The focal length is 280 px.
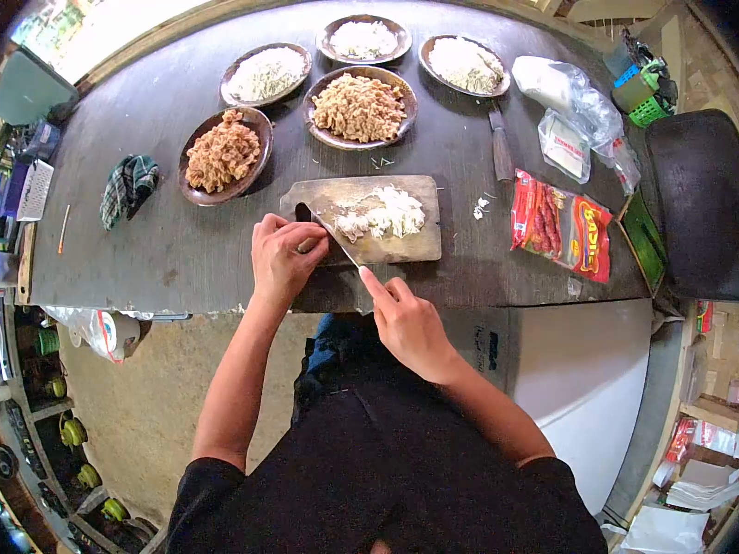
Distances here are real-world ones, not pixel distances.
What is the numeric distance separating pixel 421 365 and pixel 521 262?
0.255m

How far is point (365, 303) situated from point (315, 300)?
0.248 feet

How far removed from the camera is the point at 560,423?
52.4 centimetres

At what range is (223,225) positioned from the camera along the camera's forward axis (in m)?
0.418

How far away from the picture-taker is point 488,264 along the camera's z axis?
0.429m

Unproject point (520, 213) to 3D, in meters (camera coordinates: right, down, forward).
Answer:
(0.251, -0.107, 0.416)

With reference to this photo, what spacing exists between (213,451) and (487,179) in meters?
0.581

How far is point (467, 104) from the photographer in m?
0.438

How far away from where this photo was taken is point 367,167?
1.405 feet

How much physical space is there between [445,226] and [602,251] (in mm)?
346

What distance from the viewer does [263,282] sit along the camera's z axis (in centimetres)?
34.1

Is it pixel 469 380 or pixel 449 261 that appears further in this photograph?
pixel 449 261

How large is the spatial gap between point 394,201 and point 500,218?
18.6cm

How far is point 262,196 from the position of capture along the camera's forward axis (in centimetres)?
42.5

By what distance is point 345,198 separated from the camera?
40.7cm

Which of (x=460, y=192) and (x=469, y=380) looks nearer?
(x=469, y=380)

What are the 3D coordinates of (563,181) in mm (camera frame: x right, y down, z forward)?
(379, -191, 437)

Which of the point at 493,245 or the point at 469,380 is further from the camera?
the point at 493,245

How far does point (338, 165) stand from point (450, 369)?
0.341 m

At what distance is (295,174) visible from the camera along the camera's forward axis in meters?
0.426

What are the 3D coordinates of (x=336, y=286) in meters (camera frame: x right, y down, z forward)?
(-0.048, 0.014, 0.418)
